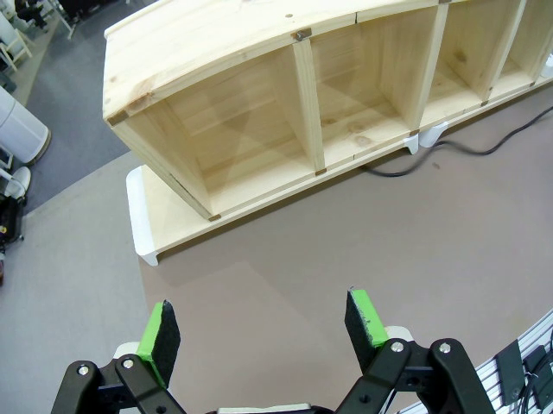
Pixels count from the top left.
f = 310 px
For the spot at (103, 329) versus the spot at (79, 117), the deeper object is the spot at (79, 117).
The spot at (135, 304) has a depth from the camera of 1.54 m.
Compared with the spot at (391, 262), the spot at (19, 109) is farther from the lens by 1.35 m.
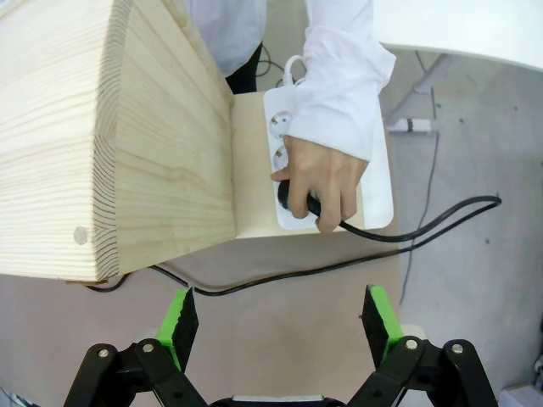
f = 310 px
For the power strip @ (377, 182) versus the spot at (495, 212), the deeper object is the spot at (495, 212).
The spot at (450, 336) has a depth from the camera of 1.27 m.
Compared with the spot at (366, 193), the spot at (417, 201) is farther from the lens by 0.93 m.
